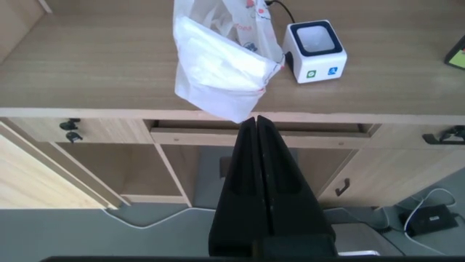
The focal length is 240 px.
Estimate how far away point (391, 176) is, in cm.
70.1
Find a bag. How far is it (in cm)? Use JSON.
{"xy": [229, 51], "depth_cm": 35.6}
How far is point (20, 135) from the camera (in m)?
0.573
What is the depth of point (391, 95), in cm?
45.5
